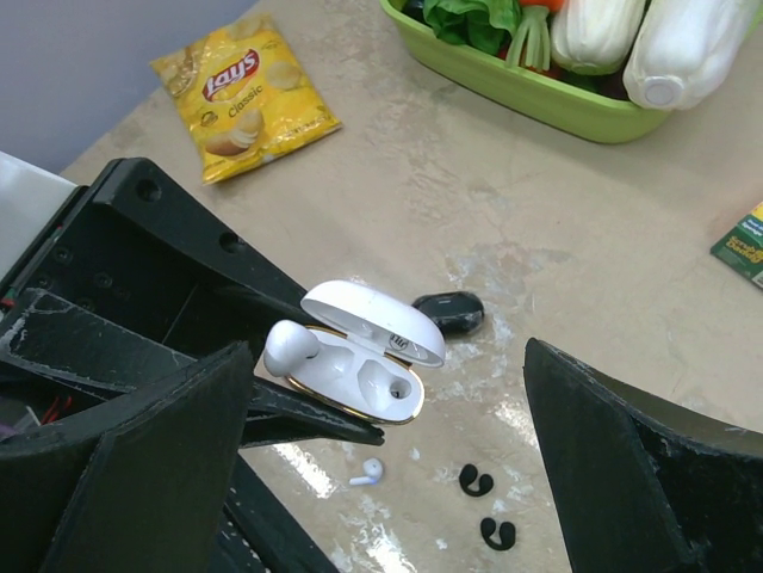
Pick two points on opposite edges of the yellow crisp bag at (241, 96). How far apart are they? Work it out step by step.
Physical size ≈ 16.0 cm
Endpoints: (185, 124), (300, 69)
Size in pixels = sqrt((300 - 185)^2 + (124 - 69)^2) = 127 px
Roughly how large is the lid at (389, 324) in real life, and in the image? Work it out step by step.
Physical size ≈ 4.9 cm
Endpoints: (310, 290), (444, 349)
Size in pixels = sqrt((444 - 310)^2 + (349 - 290)^2) = 146 px
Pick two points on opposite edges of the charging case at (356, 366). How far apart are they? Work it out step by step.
Physical size ≈ 4.1 cm
Endpoints: (339, 406), (388, 296)
Size in pixels = sqrt((388 - 339)^2 + (406 - 296)^2) = 120 px
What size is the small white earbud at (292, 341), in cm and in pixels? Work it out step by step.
Physical size ≈ 1.7 cm
Endpoints: (264, 360), (308, 331)
Size in pixels = sqrt((308 - 264)^2 + (360 - 331)^2) = 53 px
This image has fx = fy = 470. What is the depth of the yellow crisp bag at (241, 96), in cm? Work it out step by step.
Depth = focal length * physical size / size in pixels = 470 * 16.0 / 127 = 59.2 cm
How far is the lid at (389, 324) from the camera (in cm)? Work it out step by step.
Depth = focal length * physical size / size in pixels = 470 * 4.9 / 146 = 15.8 cm
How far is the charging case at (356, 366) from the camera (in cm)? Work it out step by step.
Depth = focal length * physical size / size in pixels = 470 * 4.1 / 120 = 16.1 cm
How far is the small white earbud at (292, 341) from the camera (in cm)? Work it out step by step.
Depth = focal length * physical size / size in pixels = 470 * 1.7 / 53 = 15.1 cm
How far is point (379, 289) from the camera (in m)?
0.459
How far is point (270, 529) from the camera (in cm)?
39.2
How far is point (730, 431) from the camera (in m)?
0.077
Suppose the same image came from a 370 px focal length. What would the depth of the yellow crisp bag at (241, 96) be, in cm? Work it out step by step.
Depth = focal length * physical size / size in pixels = 370 * 16.0 / 127 = 46.6 cm
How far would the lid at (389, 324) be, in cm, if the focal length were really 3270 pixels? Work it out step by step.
Depth = focal length * physical size / size in pixels = 3270 * 4.9 / 146 = 109.7 cm
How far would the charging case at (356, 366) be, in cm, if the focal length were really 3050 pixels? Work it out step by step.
Depth = focal length * physical size / size in pixels = 3050 * 4.1 / 120 = 104.2 cm
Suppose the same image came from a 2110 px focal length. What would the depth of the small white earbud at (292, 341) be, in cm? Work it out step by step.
Depth = focal length * physical size / size in pixels = 2110 * 1.7 / 53 = 67.7 cm
